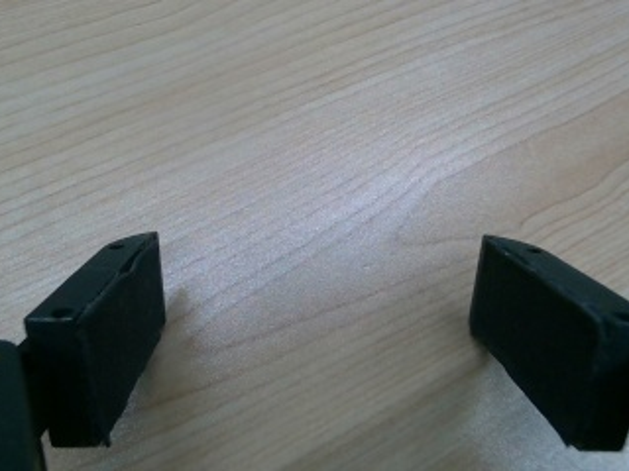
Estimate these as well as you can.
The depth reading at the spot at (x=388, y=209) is 0.121 metres.
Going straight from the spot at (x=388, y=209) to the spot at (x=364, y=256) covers 0.017 metres.
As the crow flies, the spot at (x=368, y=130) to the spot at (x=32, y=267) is 0.102 metres.
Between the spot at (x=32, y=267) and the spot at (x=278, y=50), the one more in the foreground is the spot at (x=32, y=267).
